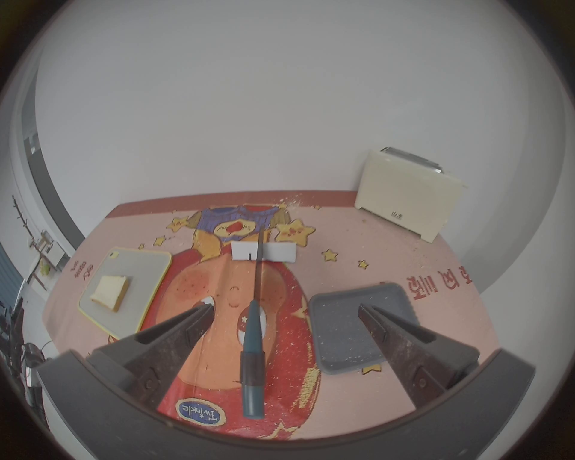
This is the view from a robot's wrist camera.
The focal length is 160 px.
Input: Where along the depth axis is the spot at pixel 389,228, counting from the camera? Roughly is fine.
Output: Roughly 13 in.
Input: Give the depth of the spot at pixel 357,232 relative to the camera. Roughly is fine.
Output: The spot at pixel 357,232 sits about 13 in away.
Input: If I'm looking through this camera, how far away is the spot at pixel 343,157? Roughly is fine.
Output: About 16 in from the camera.
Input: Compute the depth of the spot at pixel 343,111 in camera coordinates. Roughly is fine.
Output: Roughly 13 in.
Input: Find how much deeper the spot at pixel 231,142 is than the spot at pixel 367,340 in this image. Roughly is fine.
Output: The spot at pixel 231,142 is farther by 8 in.
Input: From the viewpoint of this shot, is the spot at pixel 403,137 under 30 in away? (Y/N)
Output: Y
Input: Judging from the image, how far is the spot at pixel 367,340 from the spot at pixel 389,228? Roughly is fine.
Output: Around 10 in, point to point.
